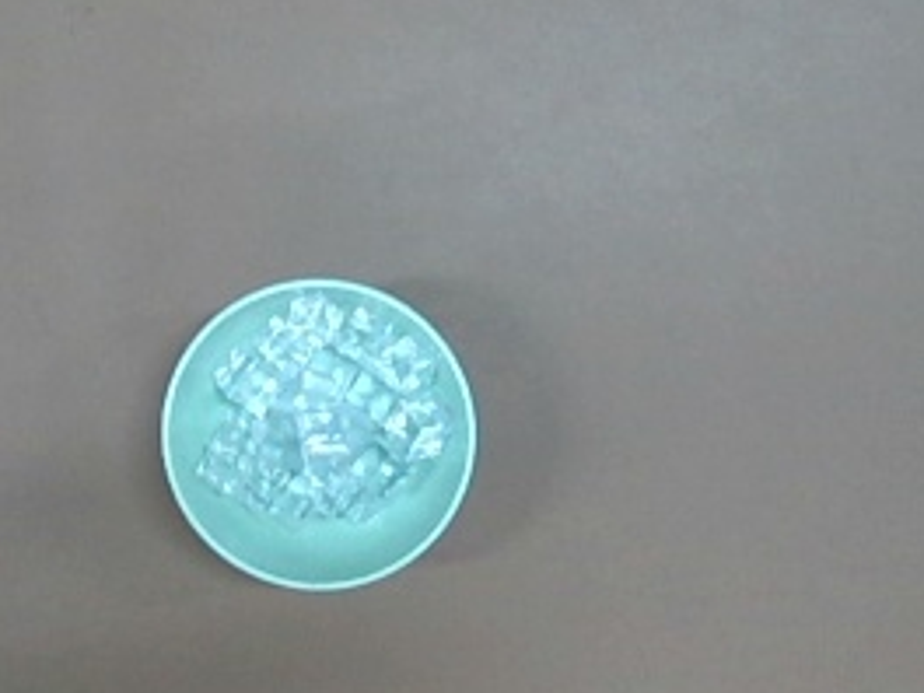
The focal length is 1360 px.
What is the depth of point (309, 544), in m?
0.61
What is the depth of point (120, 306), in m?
0.63
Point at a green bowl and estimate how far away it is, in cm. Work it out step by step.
Pixel: (288, 551)
Edge pixels: (162, 435), (474, 435)
Apparent size = 474 − 162 = 312 px
Actual size ≈ 13.6 cm
Depth = focal length × actual size / apparent size = 1360 × 13.6 / 312 = 59.3 cm
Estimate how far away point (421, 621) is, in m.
0.65
